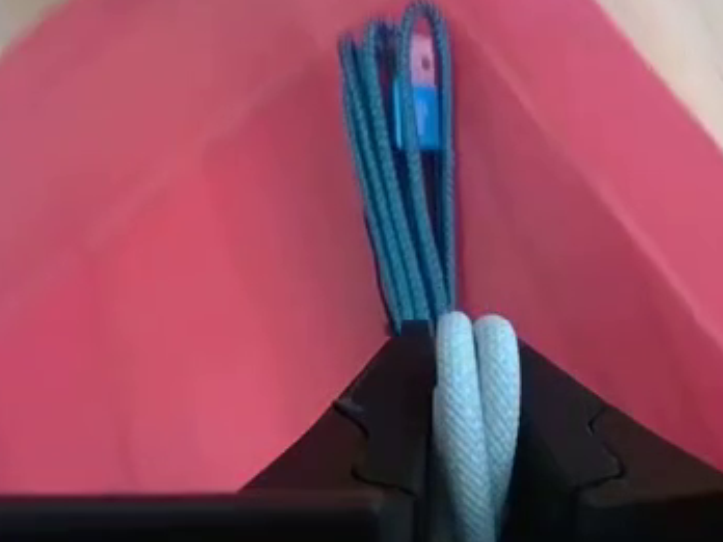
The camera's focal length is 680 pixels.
What depth would a depth sensor at the camera report for the spot at pixel (x=287, y=225)?
Answer:
19.2 centimetres
What depth would a depth sensor at the camera report for the spot at pixel (x=239, y=61)?
Answer:
18.5 centimetres
What depth would a depth sensor at the camera report for the spot at pixel (x=61, y=221)?
Answer:
20.5 centimetres
